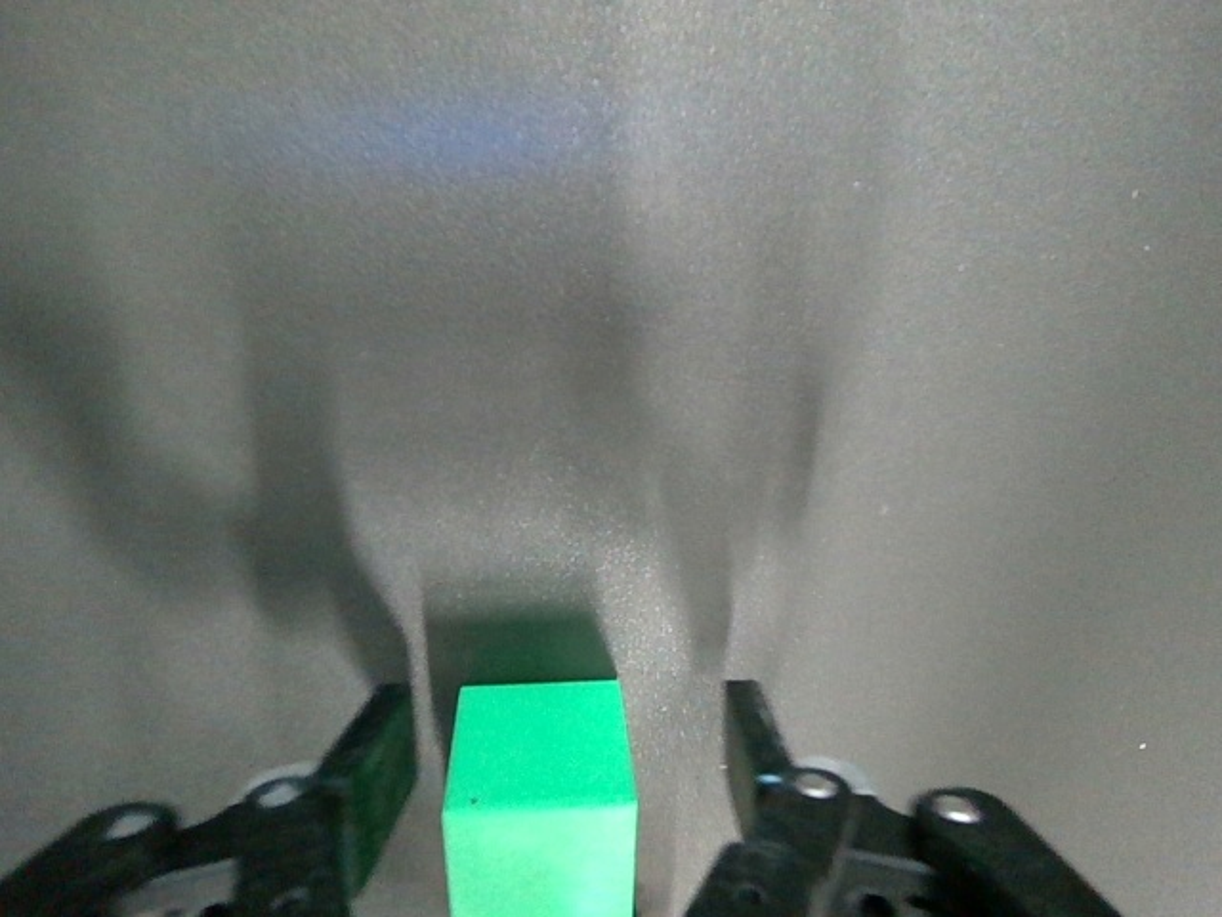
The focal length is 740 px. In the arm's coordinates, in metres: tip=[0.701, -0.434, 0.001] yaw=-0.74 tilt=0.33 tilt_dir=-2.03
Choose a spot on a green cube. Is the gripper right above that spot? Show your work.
Green cube: at (539, 791)
Going straight down, the gripper lands at: (570, 746)
Gap right in the picture ≈ -0.006 m
Gap up in the picture ≈ 0.017 m, ignoring height (the point only appears below the landing spot because of the viewpoint)
Picture right, in the arm's axes = (cos(yaw), sin(yaw)) = (cos(-0.74), sin(-0.74)) = (0.738, -0.674)
Picture up, in the arm's axes = (-sin(yaw), cos(yaw)) = (0.674, 0.738)
Move = gap right × picture right + gap up × picture up = -0.006 × (0.738, -0.674) + 0.017 × (0.674, 0.738) = (0.007, 0.017) m
New position = tip + move = (0.701, -0.434) + (0.007, 0.017) = (0.708, -0.417) m
Length of the move = √(0.007² + 0.017²) = 0.018 m
Lined up (within 0.02 m)? 0.018 < 0.02, so yes
